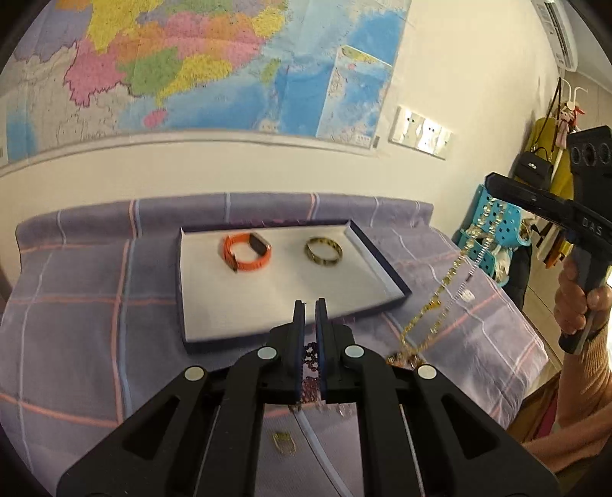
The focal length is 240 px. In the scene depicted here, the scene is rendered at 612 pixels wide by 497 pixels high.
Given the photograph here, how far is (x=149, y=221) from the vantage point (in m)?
0.324

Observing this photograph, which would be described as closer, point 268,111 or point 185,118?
point 185,118

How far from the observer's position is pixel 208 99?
0.279 meters

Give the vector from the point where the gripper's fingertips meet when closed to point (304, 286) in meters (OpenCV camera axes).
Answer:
(-0.005, 0.019, 0.182)

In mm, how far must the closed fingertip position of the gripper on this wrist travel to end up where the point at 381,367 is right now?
68

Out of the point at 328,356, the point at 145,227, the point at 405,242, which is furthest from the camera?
the point at 405,242

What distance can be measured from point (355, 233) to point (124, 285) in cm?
37.9

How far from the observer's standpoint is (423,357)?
10.07 inches

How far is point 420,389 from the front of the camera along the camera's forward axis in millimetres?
57

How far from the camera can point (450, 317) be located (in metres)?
0.324

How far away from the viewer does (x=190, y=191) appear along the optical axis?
0.357 m

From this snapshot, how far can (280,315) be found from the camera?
0.875 ft

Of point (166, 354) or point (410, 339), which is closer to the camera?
point (166, 354)

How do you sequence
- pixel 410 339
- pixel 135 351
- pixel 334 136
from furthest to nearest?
pixel 334 136
pixel 410 339
pixel 135 351

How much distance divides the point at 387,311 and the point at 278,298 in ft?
0.495

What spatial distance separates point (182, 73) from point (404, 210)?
583 millimetres

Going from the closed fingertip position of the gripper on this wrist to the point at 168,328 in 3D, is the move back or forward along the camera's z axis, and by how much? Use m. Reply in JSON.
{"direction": "forward", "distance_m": 0.082}

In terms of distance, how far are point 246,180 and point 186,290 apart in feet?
0.724

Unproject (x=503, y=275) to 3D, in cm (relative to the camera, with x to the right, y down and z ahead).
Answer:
(82.4, 12.1, 73.6)

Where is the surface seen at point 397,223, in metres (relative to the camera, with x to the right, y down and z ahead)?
(0.241, -0.064, 0.598)

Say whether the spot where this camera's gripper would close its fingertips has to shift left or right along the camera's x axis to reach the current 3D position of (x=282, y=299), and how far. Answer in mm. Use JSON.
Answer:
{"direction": "left", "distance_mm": 32}

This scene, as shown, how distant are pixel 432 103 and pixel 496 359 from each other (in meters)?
0.562

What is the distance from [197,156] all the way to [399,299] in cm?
37.3

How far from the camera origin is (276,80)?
0.300 meters

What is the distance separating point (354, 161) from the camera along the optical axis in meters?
0.460

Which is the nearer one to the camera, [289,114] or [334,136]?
[289,114]

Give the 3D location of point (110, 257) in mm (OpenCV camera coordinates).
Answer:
(-284, 15, 249)
